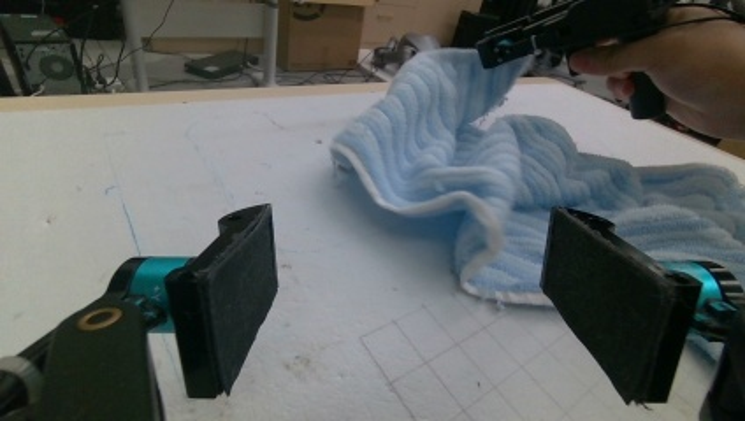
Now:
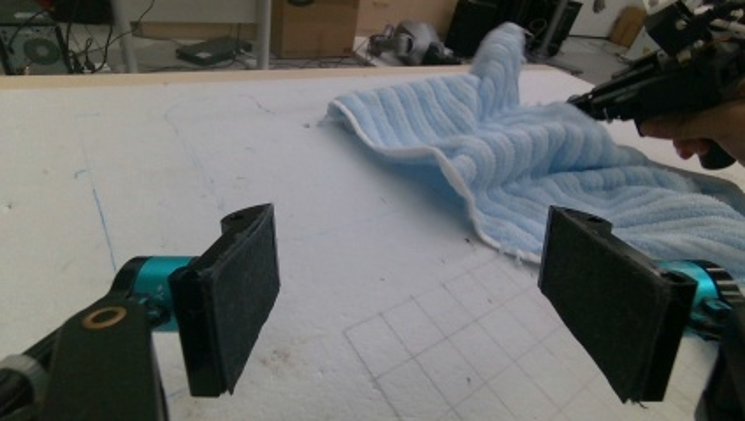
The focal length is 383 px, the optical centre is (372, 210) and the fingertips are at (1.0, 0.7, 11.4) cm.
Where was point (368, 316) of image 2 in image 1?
[382, 324]
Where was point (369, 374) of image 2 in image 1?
[385, 378]
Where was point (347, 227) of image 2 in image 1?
[360, 239]
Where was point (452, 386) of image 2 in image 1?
[463, 390]
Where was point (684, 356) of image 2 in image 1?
[686, 362]
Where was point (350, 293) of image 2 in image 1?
[365, 302]
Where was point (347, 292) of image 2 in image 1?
[362, 301]
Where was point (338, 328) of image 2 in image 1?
[355, 335]
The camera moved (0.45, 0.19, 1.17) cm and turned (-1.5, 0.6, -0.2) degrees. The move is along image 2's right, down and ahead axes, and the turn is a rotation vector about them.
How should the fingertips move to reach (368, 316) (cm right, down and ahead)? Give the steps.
Same point in image 1: (382, 324)
Lens distortion: small
Corrected for the turn = (382, 324) rotated by (1.5, -0.6, 0.2) degrees = (378, 313)
Shift in x = 378 - 368 = 10 px
Pixels from centre = 378 - 372 = 6 px
Depth = (focal length * move right - pixels from centre * move ahead) / shift = (383 * 0.45 - 6 * 1.17) / 10 = (172.35 - 7.02) / 10 = 165.33 / 10 = 16.5 cm
Right of the camera = (x - centre x) * depth / focal length = (368 - 372) * 16.5 / 383 = -0.2 cm
Down from the camera = (y - centre y) * depth / focal length = (316 - 210) * 16.5 / 383 = 4.6 cm
Offset = (right, down, depth) - fingertips = (-0.2, 4.6, 16.5) - (1.0, 0.7, 11.4) = (-1.2, 3.9, 5.1) cm
If I closed now, would that point be between the fingertips? no
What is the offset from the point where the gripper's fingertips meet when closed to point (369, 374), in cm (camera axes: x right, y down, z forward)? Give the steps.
Same point in image 1: (385, 378)
Lens distortion: small
Corrected for the turn = (385, 378) rotated by (1.5, -0.6, 0.2) degrees = (380, 366)
Shift in x = 380 - 369 = 11 px
Pixels from centre = 380 - 372 = 8 px
Depth = (focal length * move right - pixels from centre * move ahead) / shift = (383 * 0.45 - 8 * 1.17) / 11 = (172.35 - 9.36) / 11 = 162.99 / 11 = 14.8 cm
Right of the camera = (x - centre x) * depth / focal length = (369 - 372) * 14.8 / 383 = -0.1 cm
Down from the camera = (y - centre y) * depth / focal length = (374 - 210) * 14.8 / 383 = 6.3 cm
Offset = (right, down, depth) - fingertips = (-0.1, 6.3, 14.8) - (1.0, 0.7, 11.4) = (-1.1, 5.6, 3.4) cm
If I closed now, would that point be between the fingertips? no
